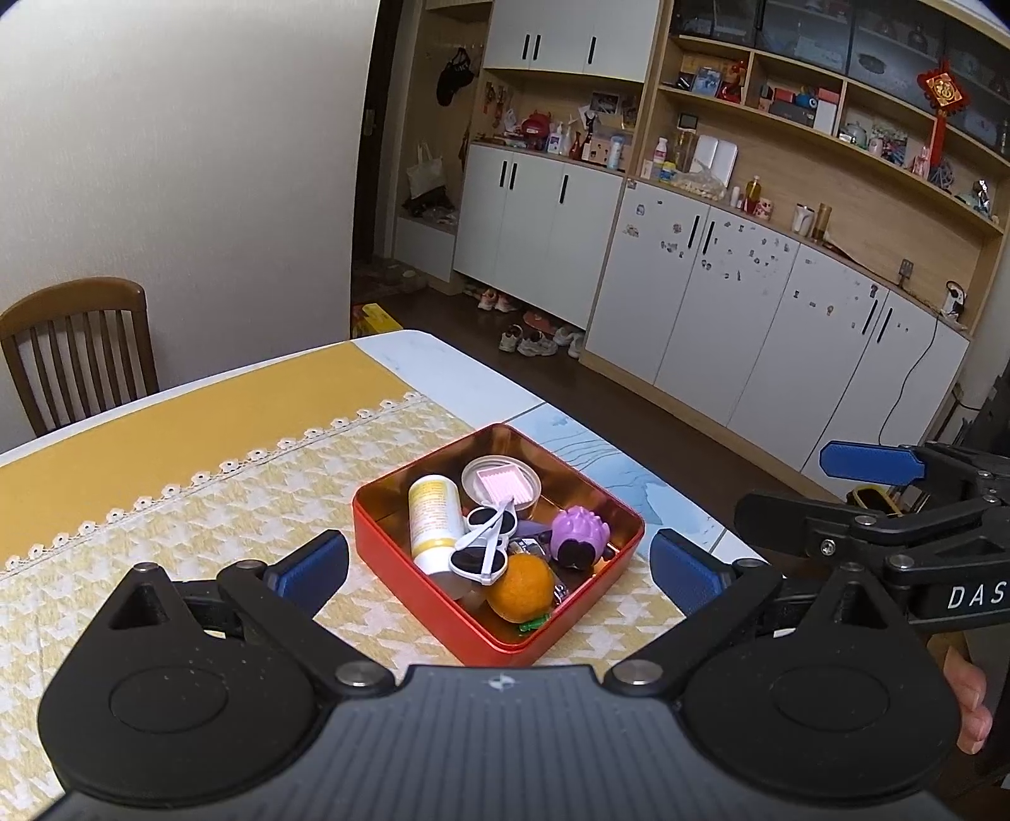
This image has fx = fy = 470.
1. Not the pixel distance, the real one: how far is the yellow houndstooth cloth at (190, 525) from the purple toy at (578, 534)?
35.2 cm
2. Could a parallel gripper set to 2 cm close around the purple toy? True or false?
false
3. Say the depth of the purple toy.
38.0 cm
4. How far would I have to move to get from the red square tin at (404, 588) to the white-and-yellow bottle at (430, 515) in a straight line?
6.4 cm
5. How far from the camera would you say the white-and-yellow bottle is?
37.3 cm
